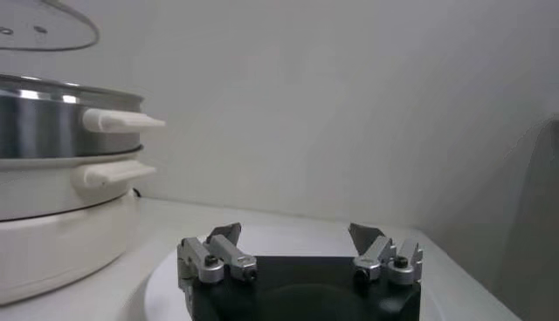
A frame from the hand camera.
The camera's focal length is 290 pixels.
Checking: how far is the point at (234, 157) from my camera right now? (in meters) Tell me briefly.
Answer:
0.643 metres from the camera.
the point at (223, 77) further than 0.4 metres from cam
Answer yes or no.
Answer:
Yes.
How far from the camera would you say the point at (171, 186) is? (in meters) Tell me briefly.
Answer:
I'd estimate 0.662 metres.
Estimate how far from the lens the point at (366, 195) is. (in meters) Tell me briefly.
Answer:
The depth is 0.639 metres.
